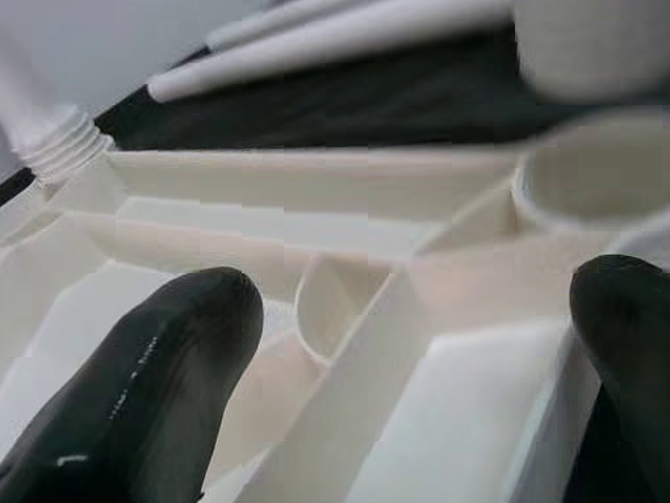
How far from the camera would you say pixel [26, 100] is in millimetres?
approx. 322 mm
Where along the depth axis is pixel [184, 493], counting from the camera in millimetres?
approx. 73 mm
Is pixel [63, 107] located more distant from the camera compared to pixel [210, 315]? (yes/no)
yes
